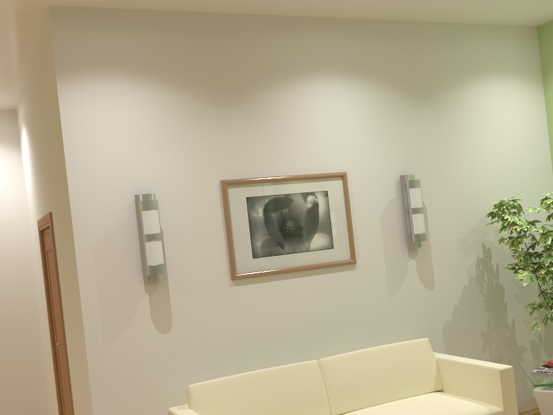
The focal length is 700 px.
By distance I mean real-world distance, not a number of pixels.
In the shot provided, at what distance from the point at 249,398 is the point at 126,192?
1.56 m

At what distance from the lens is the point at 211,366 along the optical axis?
477 cm

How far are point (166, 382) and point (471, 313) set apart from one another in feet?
8.41

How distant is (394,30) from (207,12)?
1533 mm

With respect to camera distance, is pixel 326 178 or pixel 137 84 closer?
pixel 137 84

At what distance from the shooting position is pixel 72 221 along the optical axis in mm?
4496

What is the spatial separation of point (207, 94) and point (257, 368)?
1.94 metres

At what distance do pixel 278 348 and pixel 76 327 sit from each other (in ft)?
4.56

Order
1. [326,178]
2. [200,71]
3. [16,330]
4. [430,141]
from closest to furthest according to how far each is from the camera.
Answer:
[200,71] → [326,178] → [430,141] → [16,330]

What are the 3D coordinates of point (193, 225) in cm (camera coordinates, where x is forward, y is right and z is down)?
(481, -56, 12)

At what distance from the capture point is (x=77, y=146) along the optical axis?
4547 millimetres

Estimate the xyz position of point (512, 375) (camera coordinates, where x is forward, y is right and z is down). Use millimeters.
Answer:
(4473, 1541, 1092)

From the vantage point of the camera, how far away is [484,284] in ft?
18.9

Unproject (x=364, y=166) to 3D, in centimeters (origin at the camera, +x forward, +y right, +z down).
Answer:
(538, 67, -31)

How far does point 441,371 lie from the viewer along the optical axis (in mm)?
5016

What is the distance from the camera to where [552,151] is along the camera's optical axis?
241 inches

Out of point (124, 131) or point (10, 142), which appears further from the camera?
point (10, 142)

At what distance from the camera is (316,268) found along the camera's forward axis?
5120 mm

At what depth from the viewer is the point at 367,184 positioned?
17.6ft

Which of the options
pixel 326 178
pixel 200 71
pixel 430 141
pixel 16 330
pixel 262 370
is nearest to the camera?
pixel 262 370

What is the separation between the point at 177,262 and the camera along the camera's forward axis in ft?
15.6

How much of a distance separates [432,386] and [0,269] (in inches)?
182

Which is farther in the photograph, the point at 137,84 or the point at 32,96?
the point at 32,96
